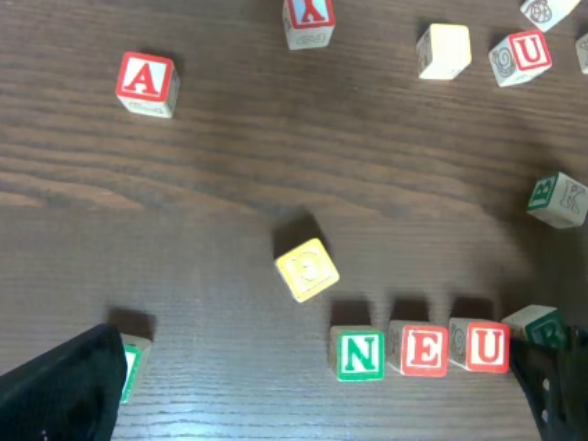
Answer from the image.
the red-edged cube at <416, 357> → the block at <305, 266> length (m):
0.09
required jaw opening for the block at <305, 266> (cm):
3
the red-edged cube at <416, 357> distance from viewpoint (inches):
11
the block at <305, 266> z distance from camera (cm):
28
